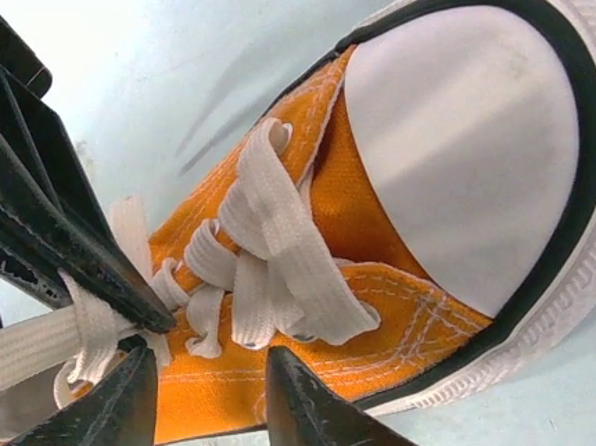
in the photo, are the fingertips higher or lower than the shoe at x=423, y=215 lower
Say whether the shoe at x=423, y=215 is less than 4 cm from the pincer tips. no
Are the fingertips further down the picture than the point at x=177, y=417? no
